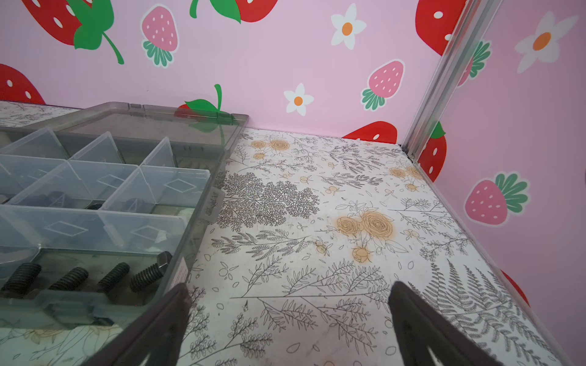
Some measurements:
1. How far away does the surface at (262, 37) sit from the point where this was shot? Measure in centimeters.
around 38.7 cm
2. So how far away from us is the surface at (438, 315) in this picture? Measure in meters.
around 0.072 m
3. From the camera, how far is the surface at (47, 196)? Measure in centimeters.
around 19.8 cm
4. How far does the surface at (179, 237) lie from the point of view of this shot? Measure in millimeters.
around 188 mm
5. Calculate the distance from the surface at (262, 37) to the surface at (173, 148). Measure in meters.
around 0.258 m
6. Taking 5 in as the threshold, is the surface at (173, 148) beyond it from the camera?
yes
